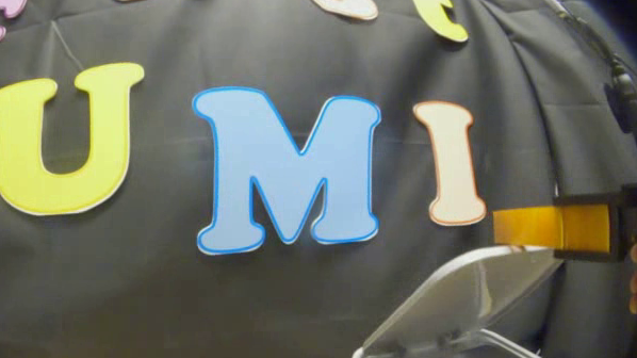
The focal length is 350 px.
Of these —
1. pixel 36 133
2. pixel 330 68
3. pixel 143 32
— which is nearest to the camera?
pixel 36 133

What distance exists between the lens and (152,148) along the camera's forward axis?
58.3cm

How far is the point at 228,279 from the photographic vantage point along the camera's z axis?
0.597 m

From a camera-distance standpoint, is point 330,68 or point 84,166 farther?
point 330,68

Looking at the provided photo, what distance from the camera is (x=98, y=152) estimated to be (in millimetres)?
542

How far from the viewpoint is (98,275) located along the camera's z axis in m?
0.504

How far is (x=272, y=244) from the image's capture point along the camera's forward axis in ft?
2.092

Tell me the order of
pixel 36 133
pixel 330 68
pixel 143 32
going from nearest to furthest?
pixel 36 133
pixel 143 32
pixel 330 68

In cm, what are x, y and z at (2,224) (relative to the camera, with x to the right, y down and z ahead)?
(-59.2, 7.1, 44.0)

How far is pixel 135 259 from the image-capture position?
53.7 cm

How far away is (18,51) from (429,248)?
108.0 cm

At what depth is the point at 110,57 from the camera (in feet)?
1.927

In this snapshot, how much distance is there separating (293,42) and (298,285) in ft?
1.966

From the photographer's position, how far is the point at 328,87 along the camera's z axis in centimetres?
74.5

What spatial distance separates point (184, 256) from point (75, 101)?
1.389ft

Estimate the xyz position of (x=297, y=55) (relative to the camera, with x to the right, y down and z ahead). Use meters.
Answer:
(-0.022, -0.314, 0.736)

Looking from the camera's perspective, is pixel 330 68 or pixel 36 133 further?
pixel 330 68

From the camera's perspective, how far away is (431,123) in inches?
32.78

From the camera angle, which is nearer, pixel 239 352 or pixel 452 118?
pixel 239 352

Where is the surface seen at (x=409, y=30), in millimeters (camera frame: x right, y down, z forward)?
(308, -485, 890)

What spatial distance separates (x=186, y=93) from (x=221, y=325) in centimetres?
52.8

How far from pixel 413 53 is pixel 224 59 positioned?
515 millimetres

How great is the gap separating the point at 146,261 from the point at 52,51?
22.55 inches
